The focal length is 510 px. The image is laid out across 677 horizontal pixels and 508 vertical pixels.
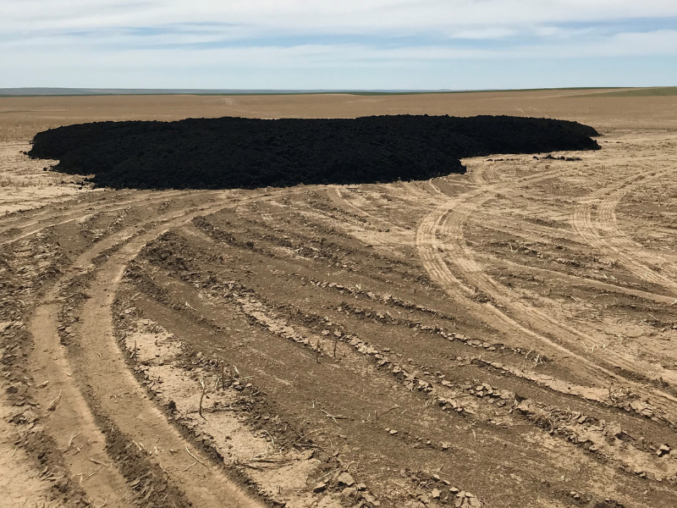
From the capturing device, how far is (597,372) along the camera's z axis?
4879 mm

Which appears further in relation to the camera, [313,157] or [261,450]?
[313,157]

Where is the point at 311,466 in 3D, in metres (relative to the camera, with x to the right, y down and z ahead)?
(-0.20, 1.55, 3.76)

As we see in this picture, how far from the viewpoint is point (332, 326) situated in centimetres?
587

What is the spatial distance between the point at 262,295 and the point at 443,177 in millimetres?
10036

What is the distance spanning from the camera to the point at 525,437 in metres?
4.02

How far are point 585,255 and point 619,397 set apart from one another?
4167mm

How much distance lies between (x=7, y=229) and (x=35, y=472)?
7285mm

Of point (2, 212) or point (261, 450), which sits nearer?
point (261, 450)

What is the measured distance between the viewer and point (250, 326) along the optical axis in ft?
19.4

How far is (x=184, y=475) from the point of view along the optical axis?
12.0 ft

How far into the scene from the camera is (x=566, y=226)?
9844mm

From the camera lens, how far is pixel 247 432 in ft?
13.5

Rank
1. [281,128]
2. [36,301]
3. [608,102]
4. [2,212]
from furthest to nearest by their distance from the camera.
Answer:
[608,102] > [281,128] > [2,212] > [36,301]

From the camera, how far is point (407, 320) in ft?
19.6

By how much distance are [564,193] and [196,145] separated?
10767 millimetres

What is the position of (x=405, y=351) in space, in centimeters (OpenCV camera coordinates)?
(69, 101, 530)

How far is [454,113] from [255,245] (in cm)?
4417

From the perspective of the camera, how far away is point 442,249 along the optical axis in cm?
859

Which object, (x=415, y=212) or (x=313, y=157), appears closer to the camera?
(x=415, y=212)

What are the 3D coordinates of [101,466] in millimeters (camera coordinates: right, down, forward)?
(-1732, 1553, 3746)

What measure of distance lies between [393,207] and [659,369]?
734 centimetres

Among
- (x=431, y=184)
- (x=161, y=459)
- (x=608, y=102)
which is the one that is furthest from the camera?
(x=608, y=102)
